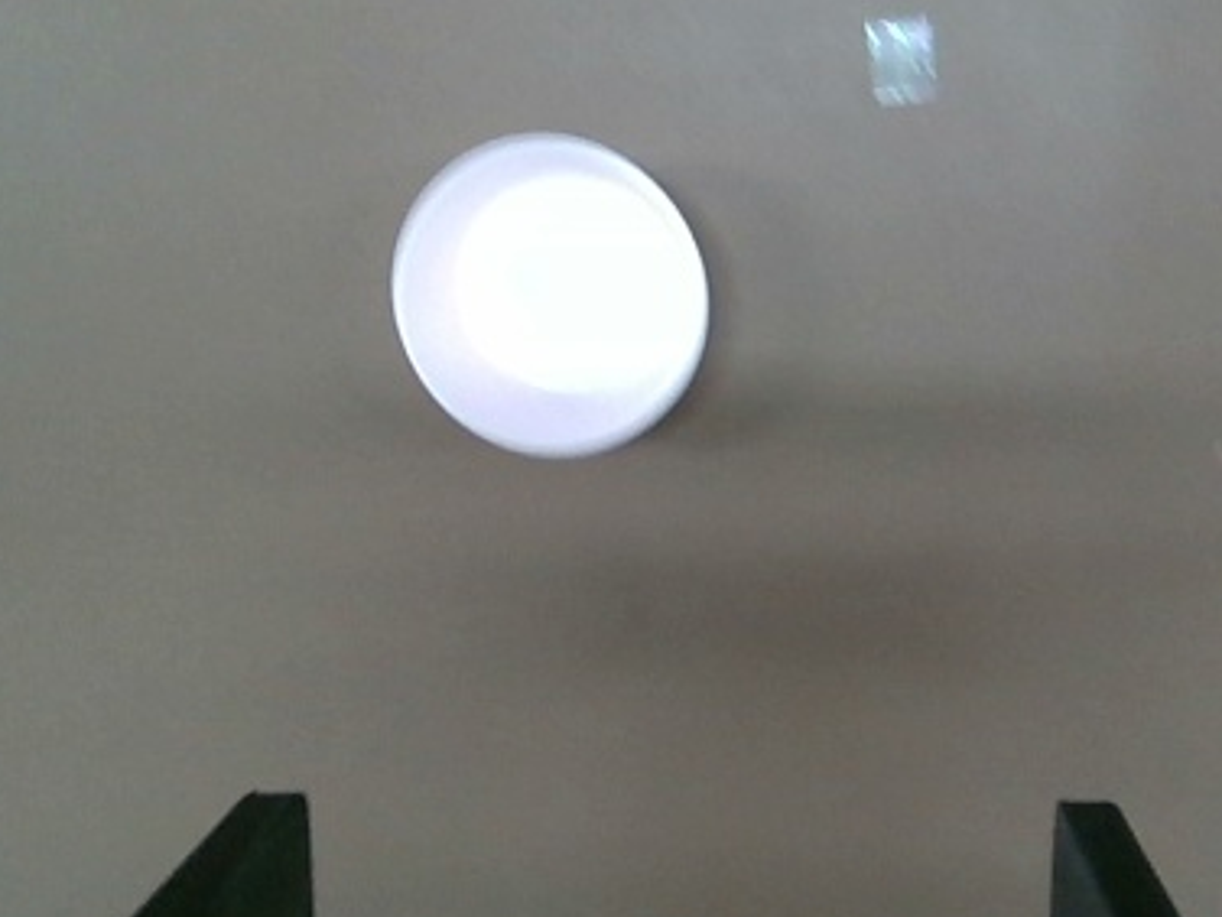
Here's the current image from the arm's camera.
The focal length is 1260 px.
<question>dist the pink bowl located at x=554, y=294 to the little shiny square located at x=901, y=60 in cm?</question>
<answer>17.0 centimeters</answer>
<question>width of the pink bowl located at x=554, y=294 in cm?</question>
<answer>12.8 centimeters</answer>
